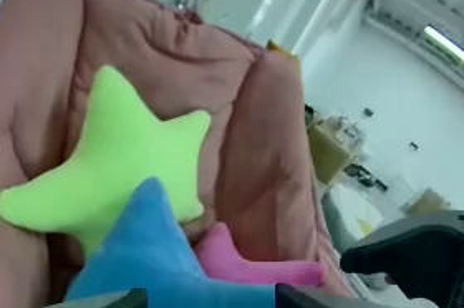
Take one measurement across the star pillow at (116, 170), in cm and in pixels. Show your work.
Real span ≈ 21.2 cm
Edges: (81, 243), (147, 107)
Span in pixels = √((147 − 81)² + (243 − 107)²) = 151 px
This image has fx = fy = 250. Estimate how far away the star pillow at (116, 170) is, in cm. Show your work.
Distance from the camera = focal length × real span ÷ span in pixels = 250 × 21.2 ÷ 151 = 35.1 cm
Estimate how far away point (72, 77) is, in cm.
37.0
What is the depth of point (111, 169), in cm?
31.4
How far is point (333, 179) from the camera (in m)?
2.79
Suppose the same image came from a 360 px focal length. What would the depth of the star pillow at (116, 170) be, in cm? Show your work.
Distance from the camera = focal length × real span ÷ span in pixels = 360 × 21.2 ÷ 151 = 50.5 cm
